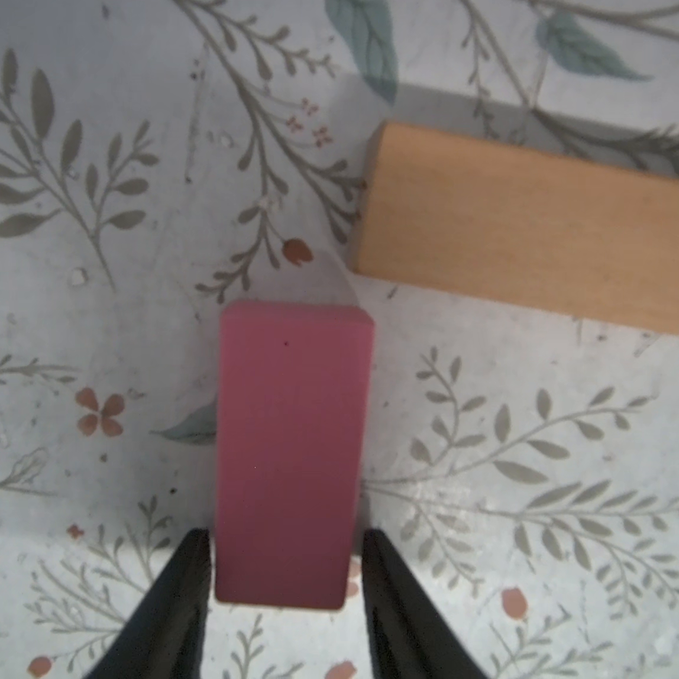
Query: tcp to the tan block at 576,234 along the approach axis, how far
A rough figure will do. Reply in plain English.
Result: 5 millimetres.
Query: how to center the jaws on the tan block at 576,234? left or right, up or down, how much
A rough figure will do. Reply in plain English.
Result: 50 millimetres right and 70 millimetres up to line up with the tan block at 576,234.
Query: How should I move — left/right, up/down — so the gripper aims at the pink block at 291,455? A rough figure will do. Reply in plain English.
Result: Adjust 1 millimetre right and 32 millimetres up.
